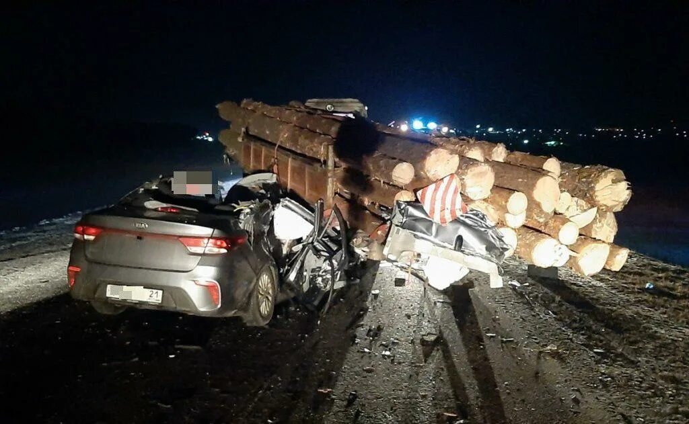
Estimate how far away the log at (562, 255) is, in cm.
616.4
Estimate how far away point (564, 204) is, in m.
6.293
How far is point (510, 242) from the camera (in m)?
6.156
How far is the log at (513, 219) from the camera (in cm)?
607.8
